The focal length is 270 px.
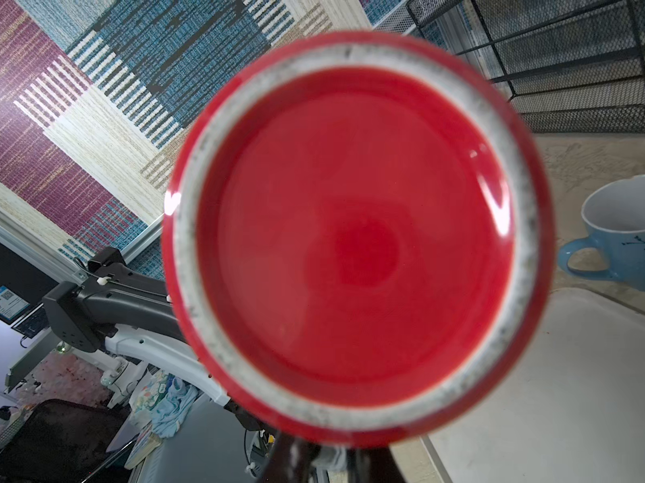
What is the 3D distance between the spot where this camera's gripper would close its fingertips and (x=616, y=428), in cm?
33.4

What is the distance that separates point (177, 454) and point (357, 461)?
0.83 m

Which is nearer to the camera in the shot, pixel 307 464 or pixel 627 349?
pixel 307 464

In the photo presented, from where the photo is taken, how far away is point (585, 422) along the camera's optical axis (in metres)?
0.27

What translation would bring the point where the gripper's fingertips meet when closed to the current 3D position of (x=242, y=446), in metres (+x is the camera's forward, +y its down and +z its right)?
(0.454, 0.332, -0.162)

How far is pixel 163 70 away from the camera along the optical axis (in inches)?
22.32

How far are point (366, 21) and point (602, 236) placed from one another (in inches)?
23.76

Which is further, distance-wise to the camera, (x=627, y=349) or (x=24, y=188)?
(x=24, y=188)

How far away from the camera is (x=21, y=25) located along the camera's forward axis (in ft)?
1.65

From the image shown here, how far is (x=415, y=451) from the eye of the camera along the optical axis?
0.35 meters

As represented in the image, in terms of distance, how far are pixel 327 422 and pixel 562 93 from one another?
73.4 centimetres

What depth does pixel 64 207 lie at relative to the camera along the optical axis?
0.61 meters

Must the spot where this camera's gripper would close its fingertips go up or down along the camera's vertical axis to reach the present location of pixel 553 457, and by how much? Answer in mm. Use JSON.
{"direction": "down", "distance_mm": 148}

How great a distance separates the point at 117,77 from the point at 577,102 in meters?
0.91

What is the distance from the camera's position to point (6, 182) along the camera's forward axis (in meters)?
0.57

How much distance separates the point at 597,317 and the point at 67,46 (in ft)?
3.09

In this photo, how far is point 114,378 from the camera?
1152mm

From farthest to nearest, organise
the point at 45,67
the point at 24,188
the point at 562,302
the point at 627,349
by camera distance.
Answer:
the point at 24,188 → the point at 45,67 → the point at 562,302 → the point at 627,349

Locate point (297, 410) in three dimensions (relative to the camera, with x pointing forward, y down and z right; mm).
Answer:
(61, 35, -5)

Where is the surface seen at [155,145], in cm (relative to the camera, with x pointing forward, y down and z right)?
(60.8, -20.0, -36.8)

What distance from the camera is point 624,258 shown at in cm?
27.8

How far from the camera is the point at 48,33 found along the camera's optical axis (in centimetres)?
51.3

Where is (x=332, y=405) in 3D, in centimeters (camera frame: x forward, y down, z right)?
(6.1, 3.4, 0.2)

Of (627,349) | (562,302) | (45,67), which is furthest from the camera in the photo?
(45,67)

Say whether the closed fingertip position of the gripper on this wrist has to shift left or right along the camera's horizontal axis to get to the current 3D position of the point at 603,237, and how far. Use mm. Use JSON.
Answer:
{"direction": "right", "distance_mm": 294}

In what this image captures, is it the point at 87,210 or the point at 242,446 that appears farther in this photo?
the point at 87,210

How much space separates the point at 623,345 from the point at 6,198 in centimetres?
104.7
